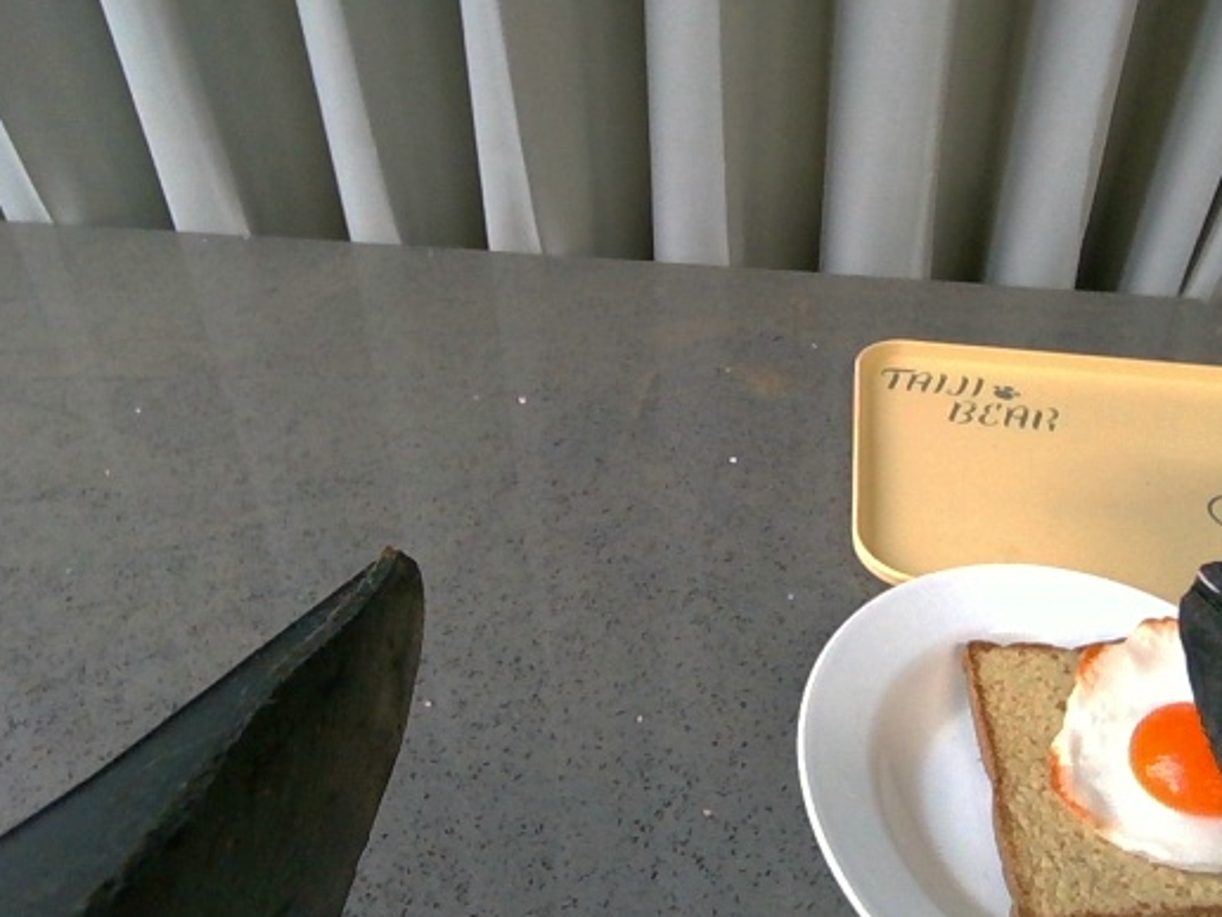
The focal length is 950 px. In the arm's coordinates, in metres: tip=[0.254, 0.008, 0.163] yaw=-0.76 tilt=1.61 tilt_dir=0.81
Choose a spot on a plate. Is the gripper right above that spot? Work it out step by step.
Plate: at (889, 754)
Where the gripper would land: below the image
Gap right in the image ≈ 0.065 m
Gap up in the image ≈ 0.167 m
Image right, in the arm's axes = (cos(yaw), sin(yaw)) = (cos(-0.76), sin(-0.76)) = (0.725, -0.689)
Image up, in the arm's axes = (-sin(yaw), cos(yaw)) = (0.689, 0.725)
Move = gap right × image right + gap up × image up = 0.065 × (0.725, -0.689) + 0.167 × (0.689, 0.725) = (0.162, 0.076) m
Target = tip + move = (0.254, 0.008) + (0.162, 0.076) = (0.416, 0.084) m
Length of the move = √(0.162² + 0.076²) = 0.179 m
Lined up (within 0.02 m)? 0.179 ≥ 0.02, so no
